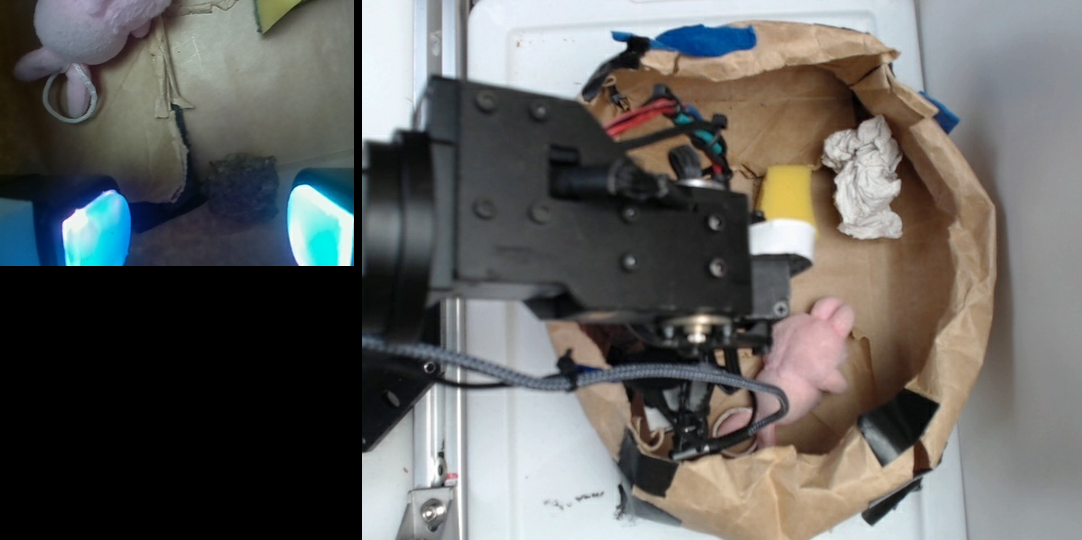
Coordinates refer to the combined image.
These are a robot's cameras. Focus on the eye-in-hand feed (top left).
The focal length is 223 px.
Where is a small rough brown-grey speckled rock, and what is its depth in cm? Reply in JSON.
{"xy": [240, 185], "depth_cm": 9.8}
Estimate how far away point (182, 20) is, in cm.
11.1
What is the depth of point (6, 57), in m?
0.113
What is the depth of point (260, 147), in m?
0.120
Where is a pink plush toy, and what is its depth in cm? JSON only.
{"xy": [103, 6], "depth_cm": 8.0}
